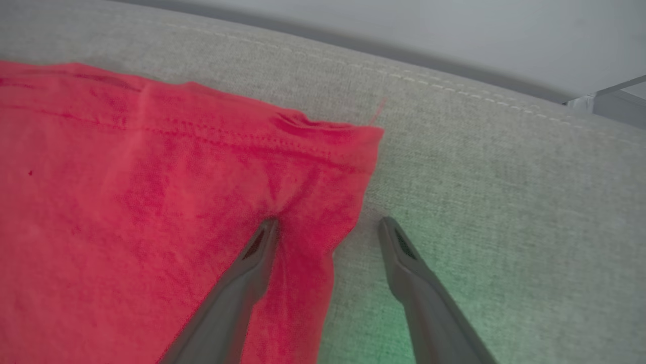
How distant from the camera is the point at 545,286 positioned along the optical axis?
0.12 m

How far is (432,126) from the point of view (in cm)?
12.6

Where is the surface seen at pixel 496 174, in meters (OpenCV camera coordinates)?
(0.088, -0.004, 0.124)

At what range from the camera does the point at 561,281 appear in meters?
0.12

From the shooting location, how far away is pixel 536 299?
116mm

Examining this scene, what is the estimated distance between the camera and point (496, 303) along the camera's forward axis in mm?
116

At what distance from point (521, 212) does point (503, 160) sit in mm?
27

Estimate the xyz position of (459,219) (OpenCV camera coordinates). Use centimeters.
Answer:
(6.8, 1.9, 12.3)

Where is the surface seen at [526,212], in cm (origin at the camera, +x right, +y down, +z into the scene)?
(10.1, 1.5, 12.1)

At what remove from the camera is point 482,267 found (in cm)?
11.9

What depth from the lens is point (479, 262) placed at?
0.12 metres

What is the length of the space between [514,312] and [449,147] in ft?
0.28

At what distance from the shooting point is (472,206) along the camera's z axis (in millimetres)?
123

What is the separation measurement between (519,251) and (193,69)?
189 millimetres

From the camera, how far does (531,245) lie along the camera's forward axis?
11.9 cm
